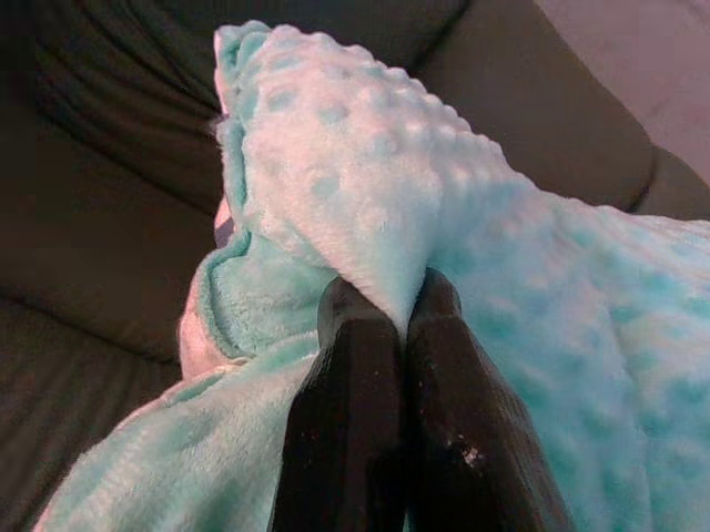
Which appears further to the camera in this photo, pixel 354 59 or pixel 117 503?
pixel 354 59

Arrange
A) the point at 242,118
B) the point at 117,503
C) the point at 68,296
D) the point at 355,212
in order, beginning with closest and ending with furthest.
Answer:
the point at 117,503 < the point at 355,212 < the point at 242,118 < the point at 68,296

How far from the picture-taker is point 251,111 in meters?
0.138

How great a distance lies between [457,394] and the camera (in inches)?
2.42

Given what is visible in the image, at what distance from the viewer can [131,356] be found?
0.489 metres

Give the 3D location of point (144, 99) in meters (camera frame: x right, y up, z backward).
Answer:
(-0.296, 0.235, -0.617)

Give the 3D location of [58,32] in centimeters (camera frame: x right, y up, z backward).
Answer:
(-38.4, 30.2, -56.9)

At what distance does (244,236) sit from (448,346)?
7.2 cm

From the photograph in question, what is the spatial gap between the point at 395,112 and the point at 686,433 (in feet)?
0.372

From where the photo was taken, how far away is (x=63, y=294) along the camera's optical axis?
47.6 cm

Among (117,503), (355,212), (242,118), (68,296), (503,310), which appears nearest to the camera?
(117,503)

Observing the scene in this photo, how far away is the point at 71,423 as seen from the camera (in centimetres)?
39.3

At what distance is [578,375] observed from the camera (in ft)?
0.367

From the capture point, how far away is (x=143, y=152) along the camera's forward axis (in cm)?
64.2

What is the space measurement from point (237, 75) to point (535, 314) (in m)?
0.131

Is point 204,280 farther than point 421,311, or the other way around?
point 204,280

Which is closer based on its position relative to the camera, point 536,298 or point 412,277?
point 412,277

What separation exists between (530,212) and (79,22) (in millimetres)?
660

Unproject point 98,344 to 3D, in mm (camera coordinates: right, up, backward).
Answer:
(-276, -80, -473)

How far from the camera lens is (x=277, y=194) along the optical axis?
0.112m

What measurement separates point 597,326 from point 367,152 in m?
0.082

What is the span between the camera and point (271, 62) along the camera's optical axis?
15.4 centimetres

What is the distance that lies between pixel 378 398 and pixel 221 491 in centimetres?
3.4
